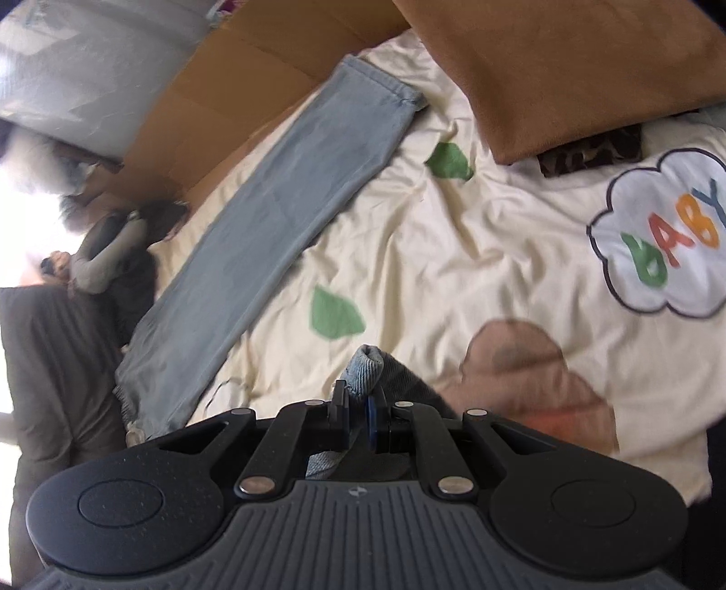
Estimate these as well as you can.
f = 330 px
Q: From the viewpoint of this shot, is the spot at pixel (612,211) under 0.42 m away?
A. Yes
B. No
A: A
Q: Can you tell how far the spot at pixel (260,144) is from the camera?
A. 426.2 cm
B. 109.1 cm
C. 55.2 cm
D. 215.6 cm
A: C
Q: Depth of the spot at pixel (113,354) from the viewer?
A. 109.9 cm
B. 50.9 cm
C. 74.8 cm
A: C
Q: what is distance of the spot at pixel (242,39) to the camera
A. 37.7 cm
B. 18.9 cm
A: A
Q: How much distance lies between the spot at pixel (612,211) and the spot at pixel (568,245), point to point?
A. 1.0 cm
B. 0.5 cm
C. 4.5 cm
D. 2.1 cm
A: C
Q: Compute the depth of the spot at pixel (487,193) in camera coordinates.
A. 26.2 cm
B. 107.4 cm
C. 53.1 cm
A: A
